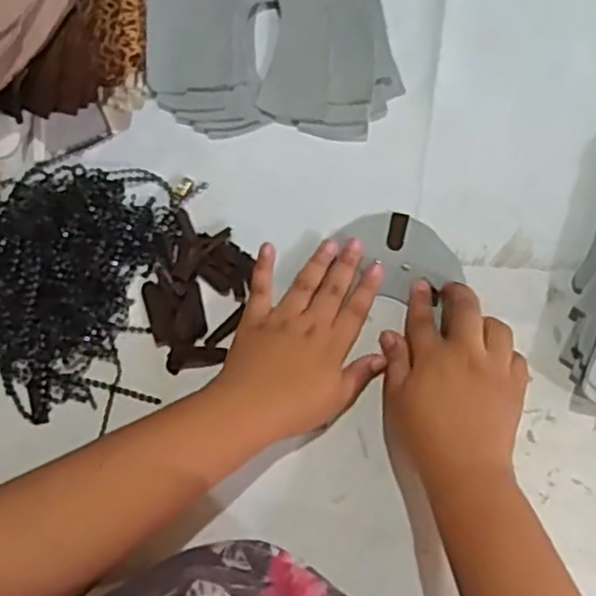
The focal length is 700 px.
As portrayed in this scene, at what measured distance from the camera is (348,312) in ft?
1.59

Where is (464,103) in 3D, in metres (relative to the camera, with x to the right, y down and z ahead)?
(0.123, -0.146, 0.542)

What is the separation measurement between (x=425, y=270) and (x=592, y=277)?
0.368 ft

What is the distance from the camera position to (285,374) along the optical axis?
444 mm

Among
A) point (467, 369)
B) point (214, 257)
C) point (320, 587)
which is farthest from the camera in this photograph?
point (214, 257)

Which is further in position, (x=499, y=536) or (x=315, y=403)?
(x=315, y=403)

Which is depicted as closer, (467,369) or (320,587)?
(320,587)

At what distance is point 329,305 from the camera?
48.3cm

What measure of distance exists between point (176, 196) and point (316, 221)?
104mm

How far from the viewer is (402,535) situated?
1.541ft

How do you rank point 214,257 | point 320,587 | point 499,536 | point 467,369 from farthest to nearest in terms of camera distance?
point 214,257 → point 467,369 → point 499,536 → point 320,587

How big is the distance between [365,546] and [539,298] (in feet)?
0.70

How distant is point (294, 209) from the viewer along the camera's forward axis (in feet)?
1.68

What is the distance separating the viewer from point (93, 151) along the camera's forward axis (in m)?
0.51

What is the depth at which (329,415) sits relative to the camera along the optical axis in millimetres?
454

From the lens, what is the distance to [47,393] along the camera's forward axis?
0.46m

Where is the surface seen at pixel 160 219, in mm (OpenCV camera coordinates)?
(-100, -56, 494)

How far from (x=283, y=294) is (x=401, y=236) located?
98 mm

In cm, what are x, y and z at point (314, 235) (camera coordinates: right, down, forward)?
(1.0, -4.5, 50.9)

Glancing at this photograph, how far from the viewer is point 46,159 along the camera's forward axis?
0.50 m

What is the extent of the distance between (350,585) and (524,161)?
0.33 meters

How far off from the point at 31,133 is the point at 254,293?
209 mm

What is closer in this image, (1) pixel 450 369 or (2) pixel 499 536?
(2) pixel 499 536
